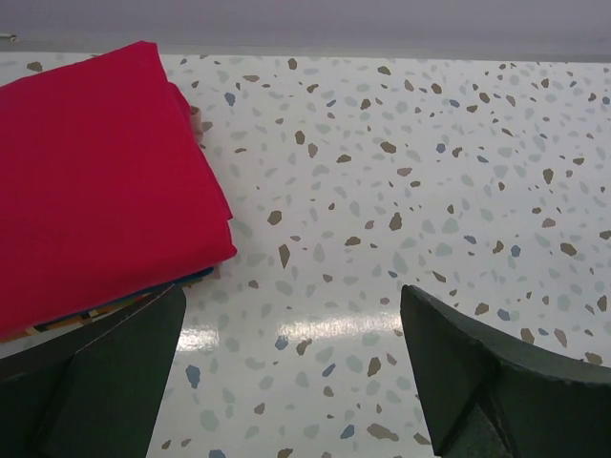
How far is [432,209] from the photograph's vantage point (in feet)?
1.468

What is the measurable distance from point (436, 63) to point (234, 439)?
1.775ft

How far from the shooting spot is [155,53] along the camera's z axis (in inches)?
13.46

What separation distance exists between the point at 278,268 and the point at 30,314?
0.215 m

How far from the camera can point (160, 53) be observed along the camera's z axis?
1.591 feet

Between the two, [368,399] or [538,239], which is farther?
[538,239]

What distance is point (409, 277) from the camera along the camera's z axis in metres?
0.412

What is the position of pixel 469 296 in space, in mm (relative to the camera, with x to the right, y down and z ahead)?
(175, 71, 412)

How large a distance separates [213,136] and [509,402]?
1.423 feet

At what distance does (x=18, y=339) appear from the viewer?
1.122 ft

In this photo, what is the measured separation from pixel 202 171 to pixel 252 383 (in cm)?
20.3

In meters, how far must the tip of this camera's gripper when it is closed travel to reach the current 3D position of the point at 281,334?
0.240

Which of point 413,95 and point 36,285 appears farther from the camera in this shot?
point 413,95

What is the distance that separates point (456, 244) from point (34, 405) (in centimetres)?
42.8

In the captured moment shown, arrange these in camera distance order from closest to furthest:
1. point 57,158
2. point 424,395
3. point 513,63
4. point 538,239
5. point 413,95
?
point 424,395 < point 57,158 < point 538,239 < point 413,95 < point 513,63

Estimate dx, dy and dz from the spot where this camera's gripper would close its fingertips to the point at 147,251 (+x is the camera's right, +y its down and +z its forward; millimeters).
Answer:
(-119, -9, 138)

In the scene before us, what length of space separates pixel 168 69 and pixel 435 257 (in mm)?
408

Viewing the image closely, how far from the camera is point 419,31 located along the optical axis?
1.759 ft

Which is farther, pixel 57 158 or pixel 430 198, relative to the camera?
pixel 430 198

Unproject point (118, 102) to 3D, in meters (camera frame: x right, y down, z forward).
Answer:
(-0.167, -0.112, 0.319)

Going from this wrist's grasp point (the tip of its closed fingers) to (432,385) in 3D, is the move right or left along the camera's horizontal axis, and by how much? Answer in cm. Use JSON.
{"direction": "right", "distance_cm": 4.5}

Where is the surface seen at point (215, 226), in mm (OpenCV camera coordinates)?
(-78, -4, 300)

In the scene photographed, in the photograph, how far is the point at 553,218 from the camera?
1.521 feet

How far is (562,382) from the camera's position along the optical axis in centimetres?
5.6

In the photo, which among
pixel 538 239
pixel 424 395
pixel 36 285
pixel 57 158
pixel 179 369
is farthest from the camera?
pixel 538 239

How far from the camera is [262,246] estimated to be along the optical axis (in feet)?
1.329

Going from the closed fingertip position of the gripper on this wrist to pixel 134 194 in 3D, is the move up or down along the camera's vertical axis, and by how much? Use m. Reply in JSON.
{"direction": "up", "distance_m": 0.054}
